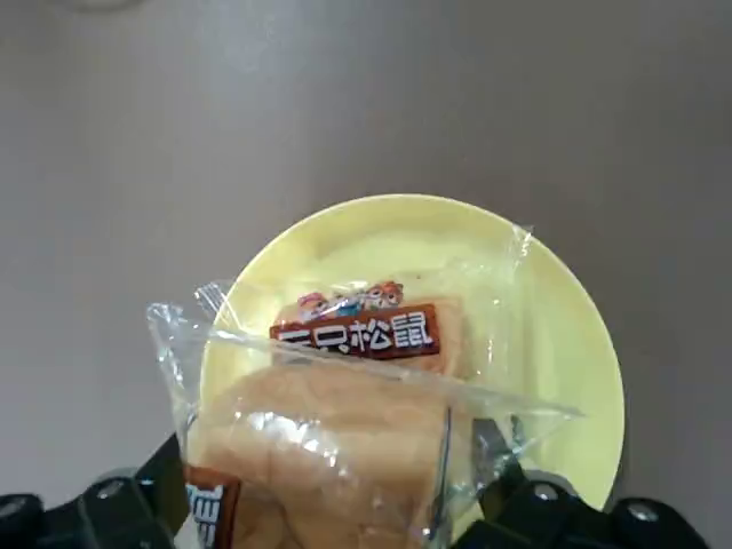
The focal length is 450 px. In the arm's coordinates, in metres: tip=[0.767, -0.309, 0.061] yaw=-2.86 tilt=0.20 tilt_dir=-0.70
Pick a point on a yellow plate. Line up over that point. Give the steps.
Yellow plate: pixel (571, 379)
Going straight down, the gripper lands at: (344, 424)
Offset right in the picture: about 0.092 m
Offset up in the picture: about 0.009 m
Picture right, in the arm's axes = (cos(yaw), sin(yaw)) = (cos(-2.86), sin(-2.86)) = (-0.961, -0.278)
Picture up, in the arm's axes = (-sin(yaw), cos(yaw)) = (0.278, -0.961)
Move = offset right * picture right + offset up * picture up = 0.092 * (-0.961, -0.278) + 0.009 * (0.278, -0.961) = (-0.086, -0.034) m
New position = tip + move = (0.767, -0.309) + (-0.086, -0.034) = (0.681, -0.343) m
Length of the move = sqrt((-0.086)^2 + (-0.034)^2) = 0.092 m
Lined up to begin with (within 0.02 m)? 0.092 >= 0.02, so no
